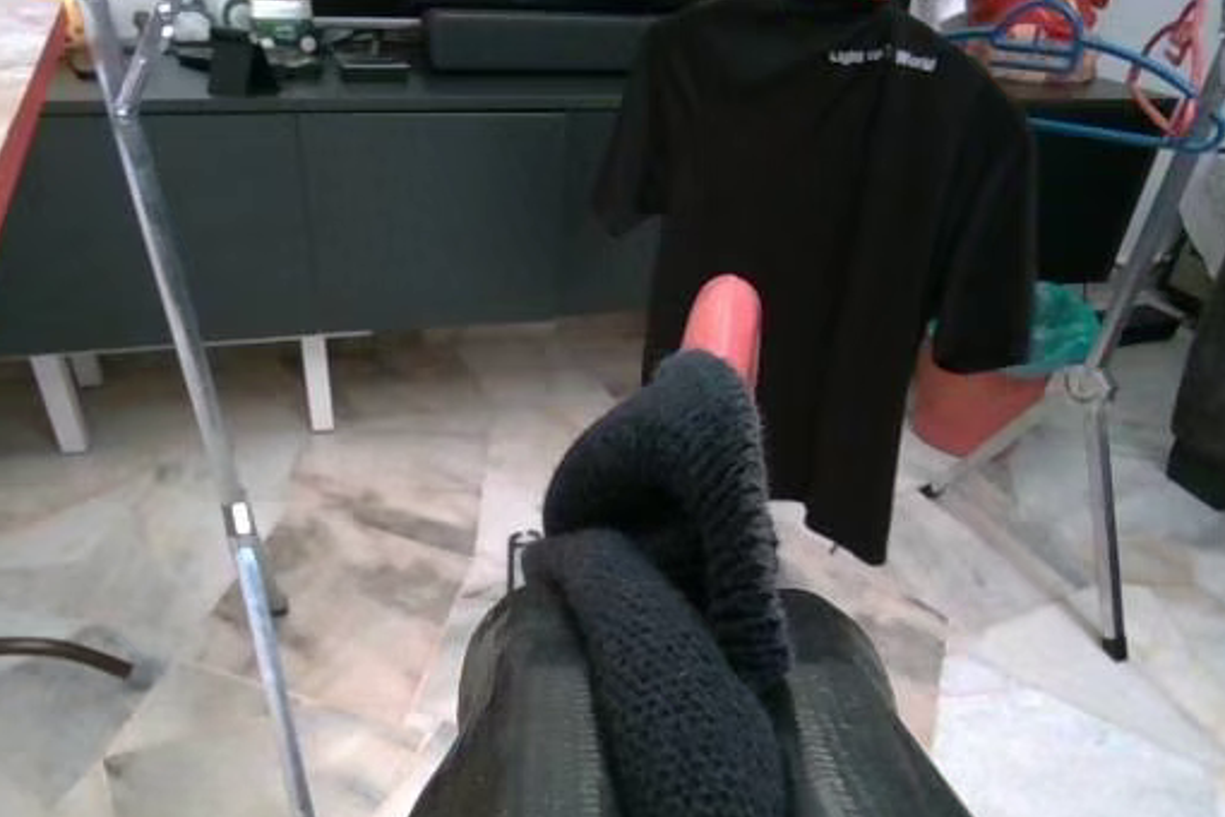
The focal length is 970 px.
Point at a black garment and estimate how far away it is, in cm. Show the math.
Position in the image: (820, 152)
Edge pixels: (625, 106), (997, 366)
Apparent size = sqrt((997 - 625)^2 + (366 - 106)^2) = 454 px
Real size: about 46.0 cm
Depth = focal length * real size / apparent size = 970 * 46.0 / 454 = 98.3 cm
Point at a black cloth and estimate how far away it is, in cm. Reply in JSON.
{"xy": [656, 549], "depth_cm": 8.1}
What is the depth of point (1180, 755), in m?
1.17
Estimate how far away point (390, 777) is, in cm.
106.4
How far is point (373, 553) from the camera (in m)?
1.38
